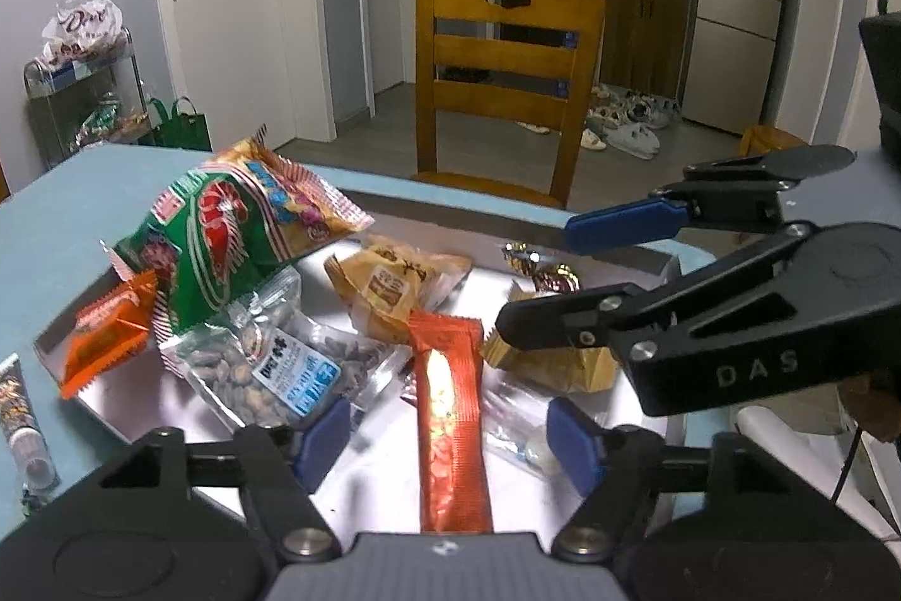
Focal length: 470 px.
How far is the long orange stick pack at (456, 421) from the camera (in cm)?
16.2
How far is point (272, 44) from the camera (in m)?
1.975
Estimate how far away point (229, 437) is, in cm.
18.6
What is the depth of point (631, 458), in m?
0.088
